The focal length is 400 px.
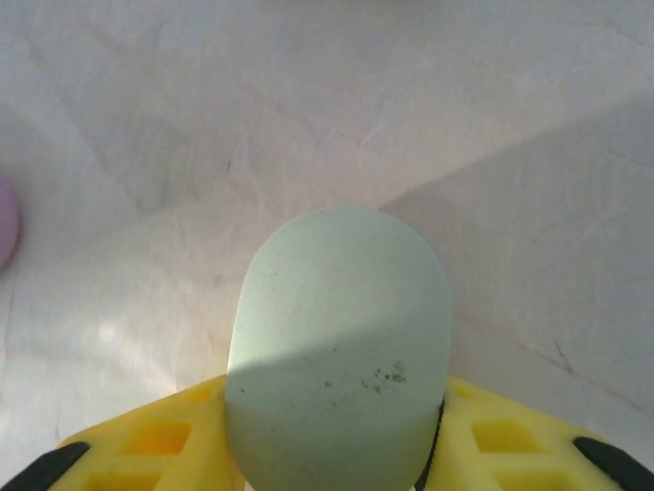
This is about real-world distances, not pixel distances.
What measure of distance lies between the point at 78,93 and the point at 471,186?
10.6 cm

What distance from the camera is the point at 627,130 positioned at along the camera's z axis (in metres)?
0.098

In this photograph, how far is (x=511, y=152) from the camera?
10.0cm

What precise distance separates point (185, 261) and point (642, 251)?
4.45 inches

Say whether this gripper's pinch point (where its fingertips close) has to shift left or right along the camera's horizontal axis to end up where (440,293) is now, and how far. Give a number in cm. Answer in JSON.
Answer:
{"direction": "right", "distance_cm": 2.0}

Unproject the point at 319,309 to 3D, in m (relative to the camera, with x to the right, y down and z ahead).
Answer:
(-0.001, 0.011, 0.072)

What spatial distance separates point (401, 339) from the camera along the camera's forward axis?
7.1 centimetres

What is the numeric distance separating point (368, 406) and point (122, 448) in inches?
1.58

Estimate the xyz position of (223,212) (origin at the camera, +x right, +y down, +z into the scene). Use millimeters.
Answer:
(-25, -9, 103)

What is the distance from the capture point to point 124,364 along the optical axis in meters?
0.102

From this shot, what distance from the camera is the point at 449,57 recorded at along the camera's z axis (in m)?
0.102

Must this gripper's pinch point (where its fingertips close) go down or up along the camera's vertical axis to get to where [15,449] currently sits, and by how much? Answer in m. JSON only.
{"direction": "down", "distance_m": 0.017}

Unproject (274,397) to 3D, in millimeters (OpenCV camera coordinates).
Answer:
(-9, 27, 72)

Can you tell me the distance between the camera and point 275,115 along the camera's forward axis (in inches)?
4.07

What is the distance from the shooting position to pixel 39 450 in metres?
0.102

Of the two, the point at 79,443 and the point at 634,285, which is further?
the point at 634,285

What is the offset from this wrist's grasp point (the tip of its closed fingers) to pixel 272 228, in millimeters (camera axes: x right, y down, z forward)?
(-14, -40, 9)

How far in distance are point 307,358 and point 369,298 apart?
0.61 inches

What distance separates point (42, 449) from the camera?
0.336 ft

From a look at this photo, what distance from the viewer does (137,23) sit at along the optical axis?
0.351ft

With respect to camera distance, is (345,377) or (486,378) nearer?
(345,377)

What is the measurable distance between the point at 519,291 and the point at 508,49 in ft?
0.200

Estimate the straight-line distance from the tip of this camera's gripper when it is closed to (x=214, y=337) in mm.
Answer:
33
